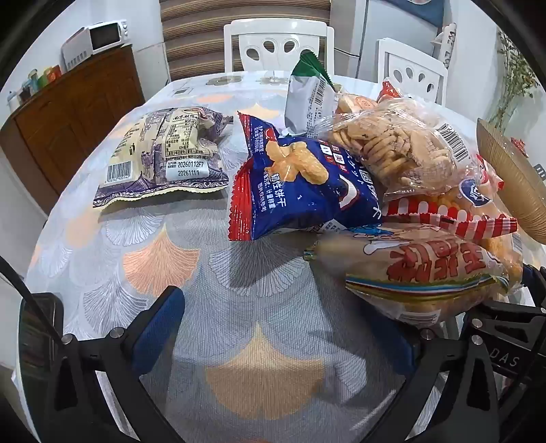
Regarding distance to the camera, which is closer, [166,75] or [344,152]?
[344,152]

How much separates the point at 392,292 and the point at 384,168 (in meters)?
0.074

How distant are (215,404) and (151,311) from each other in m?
0.056

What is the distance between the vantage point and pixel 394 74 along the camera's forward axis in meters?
0.495

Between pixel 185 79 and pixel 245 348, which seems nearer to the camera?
pixel 245 348

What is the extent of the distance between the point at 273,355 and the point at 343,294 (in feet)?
0.166

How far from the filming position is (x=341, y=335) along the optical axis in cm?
9.5

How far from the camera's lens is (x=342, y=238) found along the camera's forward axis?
0.312 ft

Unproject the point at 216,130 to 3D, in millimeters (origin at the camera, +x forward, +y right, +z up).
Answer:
(171, -49, 88)

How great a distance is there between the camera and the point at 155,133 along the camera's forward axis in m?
0.129

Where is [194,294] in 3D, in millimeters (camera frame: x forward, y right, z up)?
(107, -43, -37)

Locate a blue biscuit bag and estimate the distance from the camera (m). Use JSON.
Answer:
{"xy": [300, 184], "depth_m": 0.097}

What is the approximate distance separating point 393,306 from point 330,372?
4.7 cm

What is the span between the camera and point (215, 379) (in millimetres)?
81

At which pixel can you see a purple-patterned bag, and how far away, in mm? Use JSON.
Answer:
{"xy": [164, 157], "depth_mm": 130}

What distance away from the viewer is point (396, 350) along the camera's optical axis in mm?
64

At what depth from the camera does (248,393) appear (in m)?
0.077

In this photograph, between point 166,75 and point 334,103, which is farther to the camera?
point 166,75

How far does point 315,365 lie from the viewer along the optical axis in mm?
86
